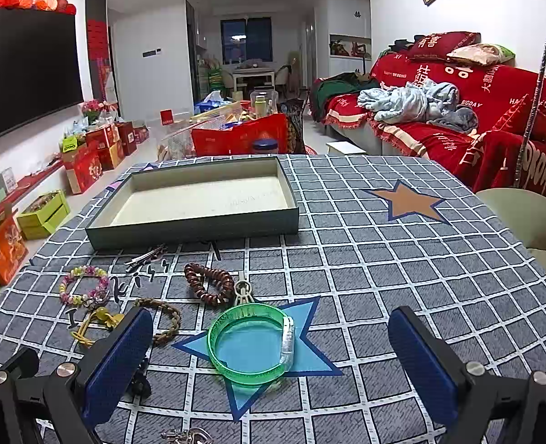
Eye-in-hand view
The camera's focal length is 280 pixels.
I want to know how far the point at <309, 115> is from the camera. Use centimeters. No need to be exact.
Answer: It's about 363 cm away.
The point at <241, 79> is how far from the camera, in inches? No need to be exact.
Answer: I'd estimate 216 in.
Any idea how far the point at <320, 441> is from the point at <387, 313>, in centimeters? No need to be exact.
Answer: ~14 cm
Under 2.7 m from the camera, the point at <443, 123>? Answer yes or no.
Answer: yes
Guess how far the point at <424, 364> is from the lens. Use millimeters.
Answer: It's 71 mm away.
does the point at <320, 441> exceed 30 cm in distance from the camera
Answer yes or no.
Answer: no
